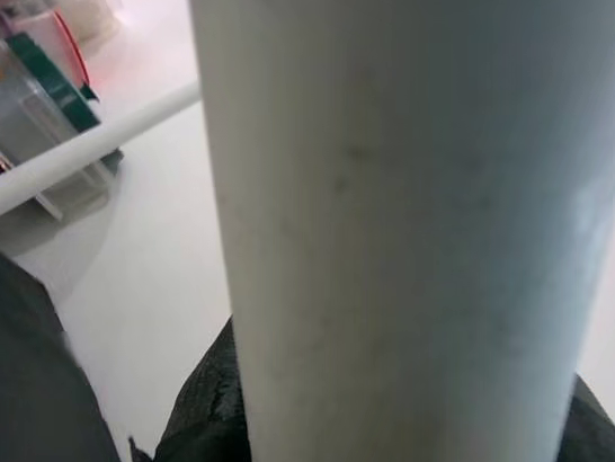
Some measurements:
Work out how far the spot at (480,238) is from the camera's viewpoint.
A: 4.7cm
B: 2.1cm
A: 4.7cm
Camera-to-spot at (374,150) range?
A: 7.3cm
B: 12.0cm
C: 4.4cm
C: 4.4cm
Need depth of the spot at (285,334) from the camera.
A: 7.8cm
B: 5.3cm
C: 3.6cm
B: 5.3cm
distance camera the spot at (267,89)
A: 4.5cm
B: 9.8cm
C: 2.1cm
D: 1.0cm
A: 4.5cm
